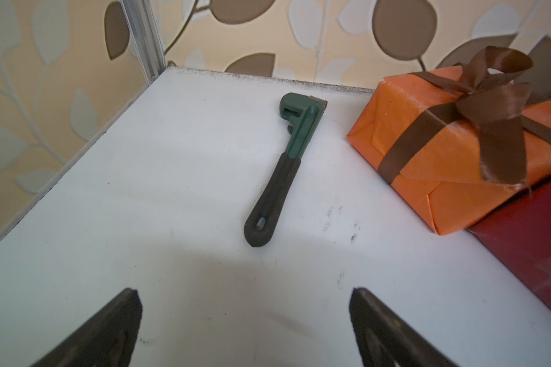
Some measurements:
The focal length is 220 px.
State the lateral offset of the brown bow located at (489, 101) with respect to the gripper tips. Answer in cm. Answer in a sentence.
Measured left/right from the fingertips, the brown bow located at (489, 101) sits 16.8 cm to the right.
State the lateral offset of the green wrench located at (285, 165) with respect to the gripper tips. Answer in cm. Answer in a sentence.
Measured left/right from the fingertips, the green wrench located at (285, 165) sits 4.4 cm to the right.
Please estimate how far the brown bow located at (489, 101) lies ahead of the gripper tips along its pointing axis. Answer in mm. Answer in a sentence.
To be level with the brown bow located at (489, 101), the gripper must still advance 92 mm.
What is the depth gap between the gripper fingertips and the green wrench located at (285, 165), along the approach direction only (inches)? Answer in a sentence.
Counting only the direction the gripper points, the green wrench located at (285, 165) is ahead of the jaw tips by 6.1 in.
